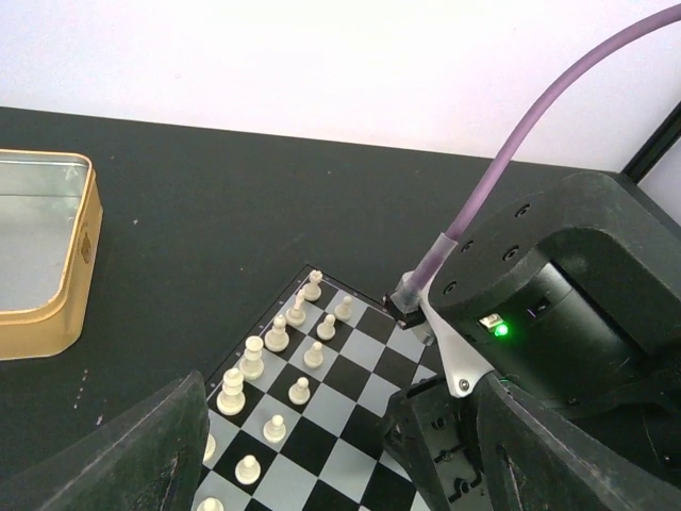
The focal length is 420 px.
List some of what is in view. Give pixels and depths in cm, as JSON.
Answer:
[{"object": "board", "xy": [356, 375], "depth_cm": 34.0}]

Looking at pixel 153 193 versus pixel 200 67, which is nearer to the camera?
pixel 153 193

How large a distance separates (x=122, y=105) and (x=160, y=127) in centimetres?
6.7

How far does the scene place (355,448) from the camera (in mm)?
299

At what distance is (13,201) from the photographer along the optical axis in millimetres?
408

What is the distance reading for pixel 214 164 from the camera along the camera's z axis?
0.518m

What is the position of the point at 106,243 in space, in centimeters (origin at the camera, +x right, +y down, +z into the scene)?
(-22.5, -1.4, 39.6)

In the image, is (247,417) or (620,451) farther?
(247,417)

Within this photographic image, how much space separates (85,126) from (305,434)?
46.8 centimetres

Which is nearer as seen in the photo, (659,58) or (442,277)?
(442,277)

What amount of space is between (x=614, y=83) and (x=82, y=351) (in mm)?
828

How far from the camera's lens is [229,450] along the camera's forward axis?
0.912 ft

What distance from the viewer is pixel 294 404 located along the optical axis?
1.020ft

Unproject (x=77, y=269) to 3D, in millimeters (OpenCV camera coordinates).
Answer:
(-212, 9, 331)

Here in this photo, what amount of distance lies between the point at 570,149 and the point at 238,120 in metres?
0.601

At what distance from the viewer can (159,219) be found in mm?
432

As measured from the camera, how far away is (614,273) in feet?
0.375

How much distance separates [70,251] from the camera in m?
0.313
